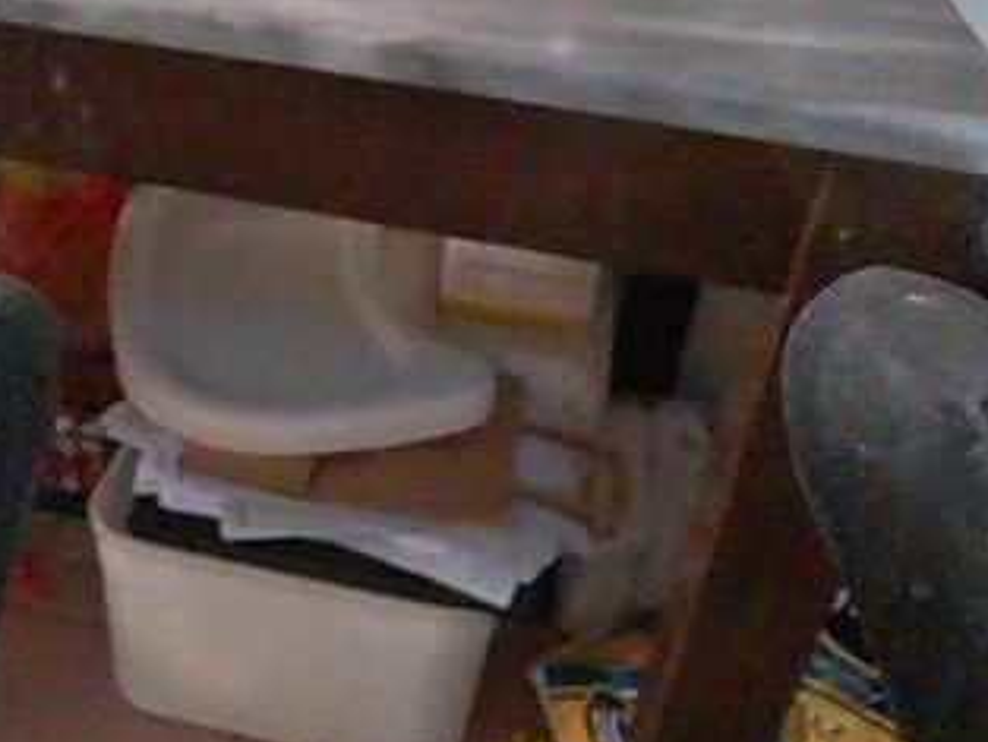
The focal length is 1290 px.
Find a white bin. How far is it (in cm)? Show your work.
Location: (339, 670)
Edge pixels: (101, 563), (466, 729)
Size in pixels = √((466 − 101)² + (729 − 563)²) = 401 px
Physical size ≈ 29.9 cm
Depth = focal length × physical size ÷ size in pixels = 1290 × 29.9 ÷ 401 = 96.2 cm
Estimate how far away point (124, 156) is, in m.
0.54
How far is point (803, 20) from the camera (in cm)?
52.8
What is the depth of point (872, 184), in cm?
47.4
